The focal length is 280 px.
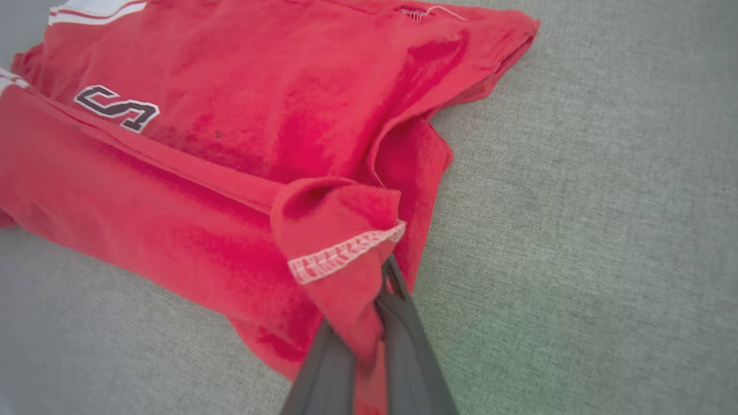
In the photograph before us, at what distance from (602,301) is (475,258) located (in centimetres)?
5.3

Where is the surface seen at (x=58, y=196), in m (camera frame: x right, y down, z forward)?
(-0.195, -0.007, 0.171)

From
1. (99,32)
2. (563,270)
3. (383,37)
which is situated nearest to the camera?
(563,270)

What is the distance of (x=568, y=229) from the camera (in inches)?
4.86

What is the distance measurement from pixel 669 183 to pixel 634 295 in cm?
5.5

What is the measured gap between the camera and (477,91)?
0.142 meters

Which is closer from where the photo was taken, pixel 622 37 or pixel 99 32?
pixel 622 37

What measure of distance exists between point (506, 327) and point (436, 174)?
71 millimetres

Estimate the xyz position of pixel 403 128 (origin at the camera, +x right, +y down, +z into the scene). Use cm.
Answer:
(1.7, -3.6, 13.2)

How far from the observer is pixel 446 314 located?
0.406 feet

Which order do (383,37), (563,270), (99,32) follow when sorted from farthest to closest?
1. (99,32)
2. (383,37)
3. (563,270)

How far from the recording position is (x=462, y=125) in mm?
143

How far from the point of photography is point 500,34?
0.425 ft

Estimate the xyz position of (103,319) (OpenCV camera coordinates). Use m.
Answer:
(-0.157, 0.067, 0.164)

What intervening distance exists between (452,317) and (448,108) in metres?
0.102

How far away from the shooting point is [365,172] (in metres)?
0.130

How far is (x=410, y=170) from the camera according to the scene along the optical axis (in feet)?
0.418

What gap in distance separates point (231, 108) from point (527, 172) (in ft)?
0.530

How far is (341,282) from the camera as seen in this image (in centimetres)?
7.2

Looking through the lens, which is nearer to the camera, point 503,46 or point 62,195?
point 503,46

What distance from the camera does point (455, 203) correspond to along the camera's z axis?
5.27 inches

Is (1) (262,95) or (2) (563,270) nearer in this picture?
(2) (563,270)

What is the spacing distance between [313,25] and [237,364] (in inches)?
7.58
